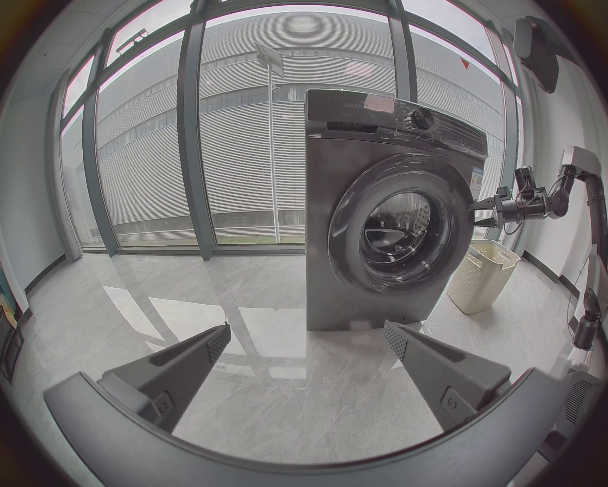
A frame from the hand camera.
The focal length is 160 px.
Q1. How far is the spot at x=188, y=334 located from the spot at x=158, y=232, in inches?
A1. Best guess: 46.8 in.

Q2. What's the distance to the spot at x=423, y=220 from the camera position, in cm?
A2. Roughly 46.0 cm from the viewpoint.

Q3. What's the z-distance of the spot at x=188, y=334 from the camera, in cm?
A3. About 60.5 cm.

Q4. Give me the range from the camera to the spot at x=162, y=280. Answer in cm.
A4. 94.5 cm, roughly.

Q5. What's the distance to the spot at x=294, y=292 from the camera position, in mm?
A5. Estimated at 898 mm.

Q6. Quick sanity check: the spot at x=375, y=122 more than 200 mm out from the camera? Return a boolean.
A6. true

